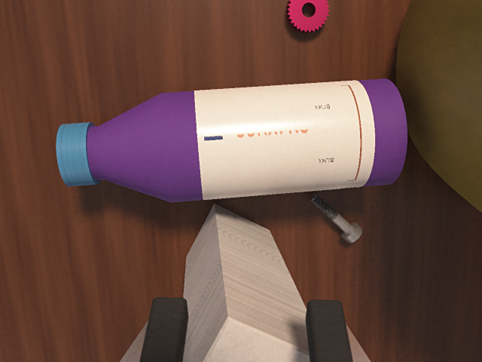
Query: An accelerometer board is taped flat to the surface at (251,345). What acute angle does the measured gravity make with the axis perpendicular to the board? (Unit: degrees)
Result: 0
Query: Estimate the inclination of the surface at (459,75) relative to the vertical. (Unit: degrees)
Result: 4
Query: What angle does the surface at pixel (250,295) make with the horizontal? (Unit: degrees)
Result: 90
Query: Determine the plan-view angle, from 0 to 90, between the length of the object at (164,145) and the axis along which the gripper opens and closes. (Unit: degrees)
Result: 4
